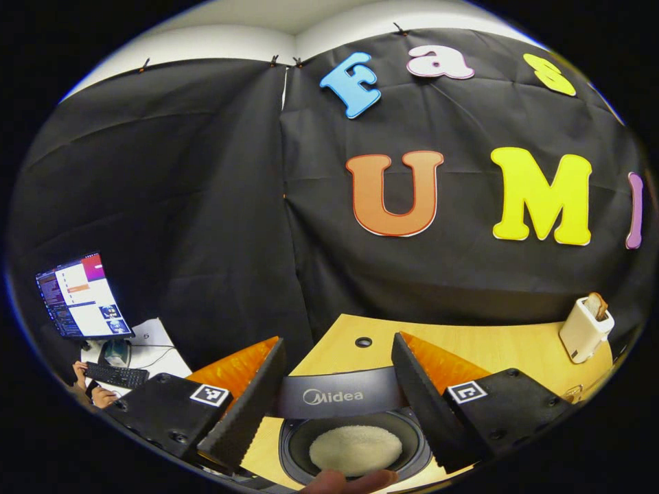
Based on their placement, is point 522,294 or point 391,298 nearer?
point 522,294

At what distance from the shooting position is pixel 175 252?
2.192 ft

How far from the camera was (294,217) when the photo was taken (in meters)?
0.882

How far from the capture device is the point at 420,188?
0.593 metres

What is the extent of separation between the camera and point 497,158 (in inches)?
16.06

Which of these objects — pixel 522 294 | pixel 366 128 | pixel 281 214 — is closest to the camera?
pixel 522 294

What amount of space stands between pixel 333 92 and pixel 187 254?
35.53 inches

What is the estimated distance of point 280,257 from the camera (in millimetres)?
914

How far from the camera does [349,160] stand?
2.352 feet

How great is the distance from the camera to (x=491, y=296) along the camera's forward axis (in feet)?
1.723

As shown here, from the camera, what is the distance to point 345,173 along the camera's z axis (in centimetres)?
74.2

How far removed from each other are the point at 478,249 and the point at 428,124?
0.450 m

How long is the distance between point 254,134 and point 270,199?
1.051 feet

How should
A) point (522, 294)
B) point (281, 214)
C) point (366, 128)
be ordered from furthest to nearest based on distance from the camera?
point (281, 214) → point (366, 128) → point (522, 294)

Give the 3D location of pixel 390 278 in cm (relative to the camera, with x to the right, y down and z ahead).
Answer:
(20.3, 12.2, 70.5)

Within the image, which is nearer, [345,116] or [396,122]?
[396,122]

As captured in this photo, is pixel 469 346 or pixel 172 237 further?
pixel 172 237

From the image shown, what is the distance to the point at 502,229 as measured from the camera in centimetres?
46.1

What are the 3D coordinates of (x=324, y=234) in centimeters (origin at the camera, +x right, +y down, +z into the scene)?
(-1.9, -5.3, 80.2)

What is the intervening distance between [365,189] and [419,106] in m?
0.377

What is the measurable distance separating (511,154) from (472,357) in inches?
25.57

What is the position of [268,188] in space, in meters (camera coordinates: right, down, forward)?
(-0.252, -0.270, 0.834)

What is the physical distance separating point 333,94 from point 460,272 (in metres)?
0.866
